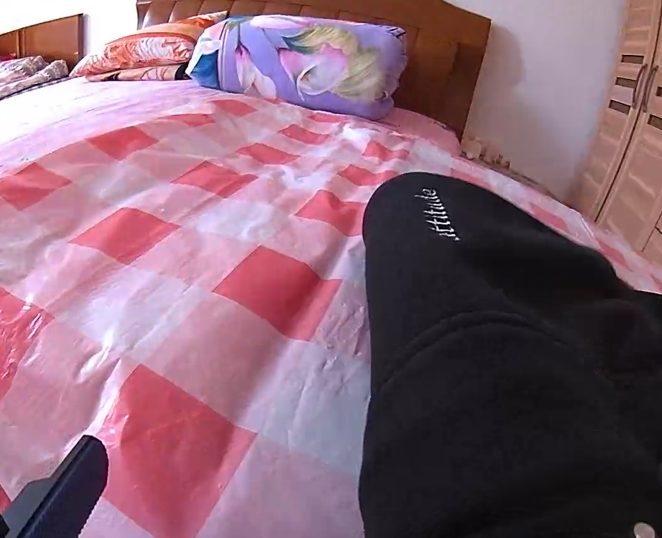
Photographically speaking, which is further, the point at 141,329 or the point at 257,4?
the point at 257,4

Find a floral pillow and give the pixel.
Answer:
(303, 60)

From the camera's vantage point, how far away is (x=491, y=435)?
2.98 inches

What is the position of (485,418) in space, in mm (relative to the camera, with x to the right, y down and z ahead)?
(37, 32, 80)

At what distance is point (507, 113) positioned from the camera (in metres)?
1.64

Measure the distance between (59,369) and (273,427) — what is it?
9.9 centimetres

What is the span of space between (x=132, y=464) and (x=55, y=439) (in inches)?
1.45

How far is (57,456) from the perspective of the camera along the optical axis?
10.9 cm

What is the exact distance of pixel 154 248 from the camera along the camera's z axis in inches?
8.65

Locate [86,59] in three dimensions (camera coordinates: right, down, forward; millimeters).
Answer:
(-1000, -985, 1287)

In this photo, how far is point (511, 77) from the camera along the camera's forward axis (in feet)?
5.07

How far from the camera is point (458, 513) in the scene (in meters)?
0.07

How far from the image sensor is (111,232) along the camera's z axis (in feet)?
0.74

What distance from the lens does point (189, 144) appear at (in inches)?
14.69

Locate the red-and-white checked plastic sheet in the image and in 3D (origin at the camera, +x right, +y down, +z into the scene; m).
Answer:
(145, 269), at (-0.103, -0.002, 0.201)

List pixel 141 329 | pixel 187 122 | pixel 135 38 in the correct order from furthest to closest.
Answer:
pixel 135 38 → pixel 187 122 → pixel 141 329

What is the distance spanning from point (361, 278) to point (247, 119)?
1.192 ft

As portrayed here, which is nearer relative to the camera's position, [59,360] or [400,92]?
[59,360]

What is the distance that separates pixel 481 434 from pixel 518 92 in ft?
6.38
